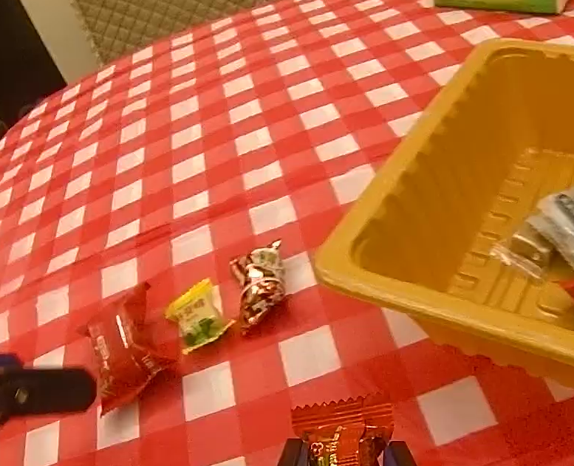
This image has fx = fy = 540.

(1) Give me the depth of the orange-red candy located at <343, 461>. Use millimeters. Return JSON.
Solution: {"result_mm": 127}
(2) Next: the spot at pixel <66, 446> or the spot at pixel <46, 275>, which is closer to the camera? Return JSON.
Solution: {"result": "spot at pixel <66, 446>"}
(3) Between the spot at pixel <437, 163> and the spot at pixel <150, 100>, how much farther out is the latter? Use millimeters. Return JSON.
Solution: {"result_mm": 311}
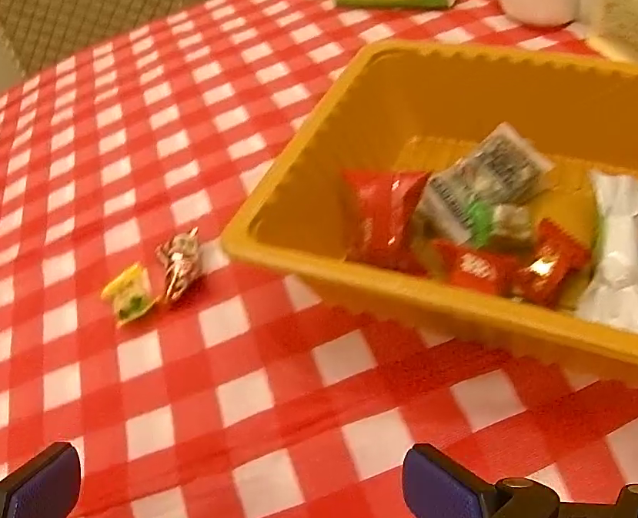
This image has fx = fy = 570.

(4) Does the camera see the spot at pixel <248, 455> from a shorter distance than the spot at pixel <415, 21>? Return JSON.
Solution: {"result": true}
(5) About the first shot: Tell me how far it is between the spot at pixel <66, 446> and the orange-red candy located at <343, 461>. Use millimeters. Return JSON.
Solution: {"result_mm": 216}
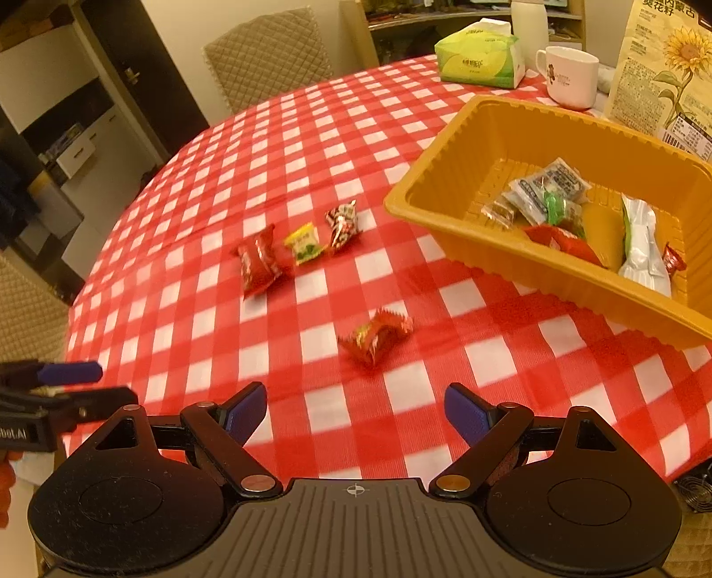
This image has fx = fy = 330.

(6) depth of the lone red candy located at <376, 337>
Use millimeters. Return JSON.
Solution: {"result_mm": 218}
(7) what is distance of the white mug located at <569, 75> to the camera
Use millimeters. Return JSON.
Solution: {"result_mm": 308}
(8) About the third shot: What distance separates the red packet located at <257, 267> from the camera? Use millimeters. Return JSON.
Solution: {"result_mm": 281}
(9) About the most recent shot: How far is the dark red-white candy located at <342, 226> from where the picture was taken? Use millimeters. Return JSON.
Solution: {"result_mm": 293}
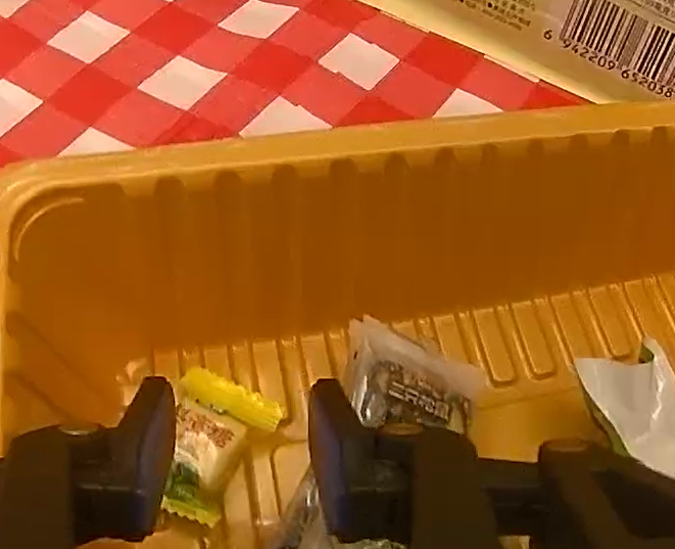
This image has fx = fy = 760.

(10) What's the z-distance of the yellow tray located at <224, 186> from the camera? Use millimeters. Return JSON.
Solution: {"result_mm": 205}
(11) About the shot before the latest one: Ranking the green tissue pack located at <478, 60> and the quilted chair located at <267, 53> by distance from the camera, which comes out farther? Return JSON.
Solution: {"result": "quilted chair"}
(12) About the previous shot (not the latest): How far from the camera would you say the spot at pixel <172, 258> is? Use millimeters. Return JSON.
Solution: {"result_mm": 366}
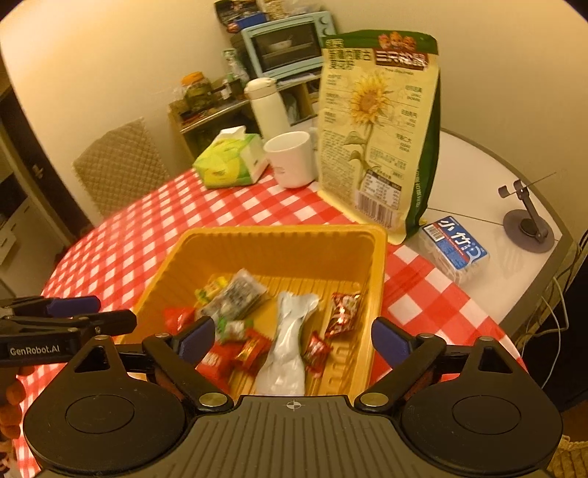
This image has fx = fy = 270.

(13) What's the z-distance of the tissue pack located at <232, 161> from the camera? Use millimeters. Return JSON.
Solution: {"result_mm": 523}
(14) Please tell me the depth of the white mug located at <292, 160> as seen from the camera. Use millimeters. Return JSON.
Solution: {"result_mm": 453}
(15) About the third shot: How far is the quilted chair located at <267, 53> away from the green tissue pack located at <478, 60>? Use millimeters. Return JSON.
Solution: {"result_mm": 947}
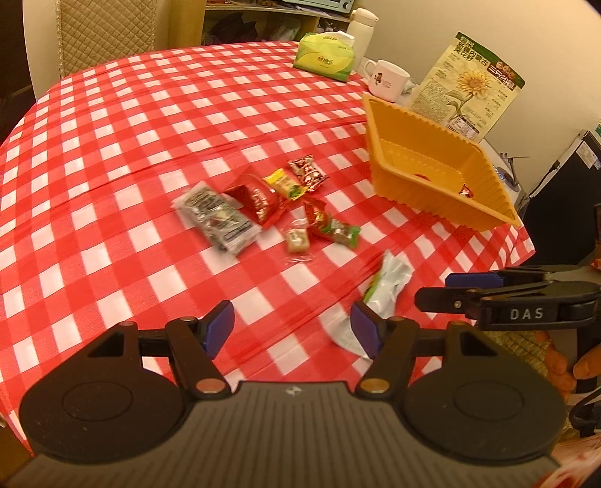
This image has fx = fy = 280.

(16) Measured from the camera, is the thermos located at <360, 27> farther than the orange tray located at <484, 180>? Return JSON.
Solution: {"result": true}
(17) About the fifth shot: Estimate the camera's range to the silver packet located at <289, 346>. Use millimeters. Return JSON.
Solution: {"result_mm": 260}
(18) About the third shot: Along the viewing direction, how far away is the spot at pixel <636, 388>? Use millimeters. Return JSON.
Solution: {"result_mm": 160}
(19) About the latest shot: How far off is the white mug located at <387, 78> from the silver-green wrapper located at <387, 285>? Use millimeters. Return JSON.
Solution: {"result_mm": 518}
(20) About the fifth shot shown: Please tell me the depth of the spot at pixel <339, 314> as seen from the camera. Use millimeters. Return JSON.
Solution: {"result_mm": 277}
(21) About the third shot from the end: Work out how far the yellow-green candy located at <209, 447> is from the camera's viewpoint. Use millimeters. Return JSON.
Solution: {"result_mm": 212}
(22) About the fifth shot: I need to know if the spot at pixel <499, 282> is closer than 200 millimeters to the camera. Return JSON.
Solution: {"result": false}
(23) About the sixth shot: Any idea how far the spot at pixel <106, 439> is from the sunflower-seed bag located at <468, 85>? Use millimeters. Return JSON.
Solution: {"result_mm": 727}
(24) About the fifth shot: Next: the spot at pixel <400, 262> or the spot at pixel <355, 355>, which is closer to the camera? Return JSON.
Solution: {"result": "spot at pixel <355, 355>"}
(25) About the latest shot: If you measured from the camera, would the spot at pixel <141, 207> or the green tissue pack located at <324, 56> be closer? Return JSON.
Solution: {"result": "spot at pixel <141, 207>"}
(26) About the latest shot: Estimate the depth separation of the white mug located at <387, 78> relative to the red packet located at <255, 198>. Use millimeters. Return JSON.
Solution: {"result_mm": 267}
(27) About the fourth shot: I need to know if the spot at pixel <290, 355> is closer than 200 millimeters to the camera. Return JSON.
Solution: {"result": false}
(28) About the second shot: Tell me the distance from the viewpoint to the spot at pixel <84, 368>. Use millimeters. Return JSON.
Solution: {"result_mm": 337}
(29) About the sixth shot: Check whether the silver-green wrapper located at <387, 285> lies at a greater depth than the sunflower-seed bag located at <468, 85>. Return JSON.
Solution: {"result": false}
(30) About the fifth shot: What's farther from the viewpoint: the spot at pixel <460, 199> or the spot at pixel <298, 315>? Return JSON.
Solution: {"result": "spot at pixel <460, 199>"}
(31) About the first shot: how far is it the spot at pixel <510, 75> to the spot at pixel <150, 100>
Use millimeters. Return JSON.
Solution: {"result_mm": 387}
